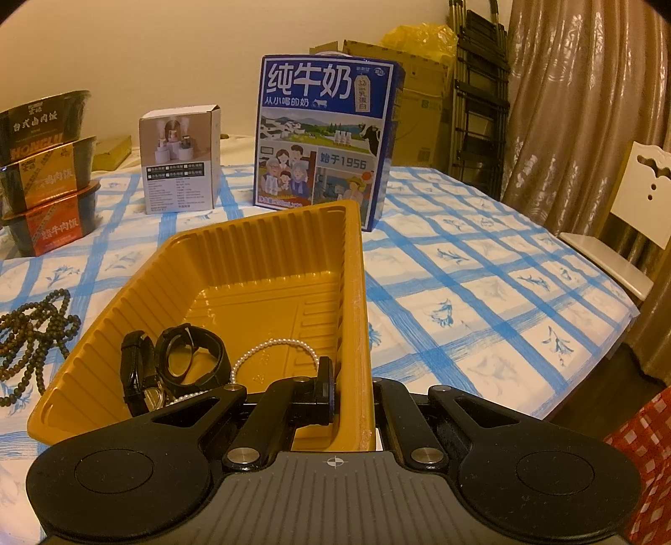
Input: Give me the range from the camera to the tray @ <268, 268>. I need it in m.
Output: 0.320 m
Input: From where this photo was taken, how far away is the spot at <468, 376> in m?
Output: 0.265 m
Input: Please tell me the depth of the spot at <505, 253> as seen from the camera. I need it in m.
Output: 0.513 m
Input: Estimate depth: the spot at <473, 177>. I need it in m.
Output: 1.587 m
